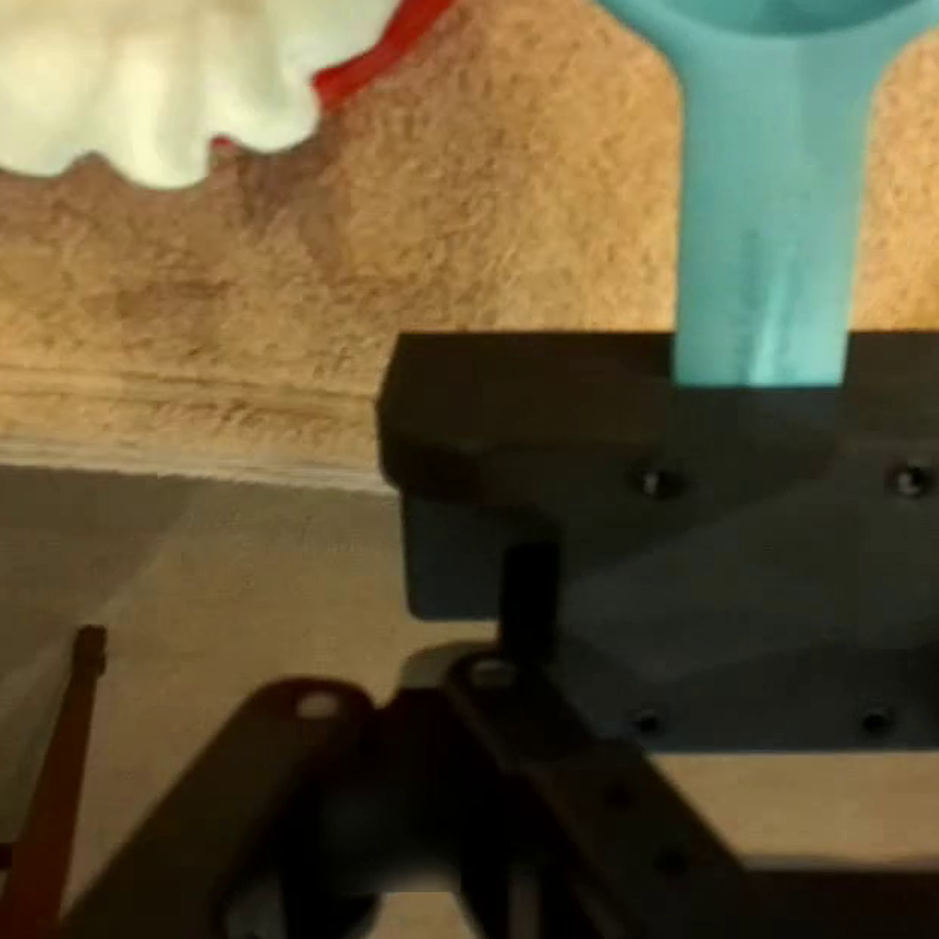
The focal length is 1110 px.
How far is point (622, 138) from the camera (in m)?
0.263
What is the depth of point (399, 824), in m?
0.116
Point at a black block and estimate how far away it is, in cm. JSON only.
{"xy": [777, 529], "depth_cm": 13.2}
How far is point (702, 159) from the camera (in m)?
0.133
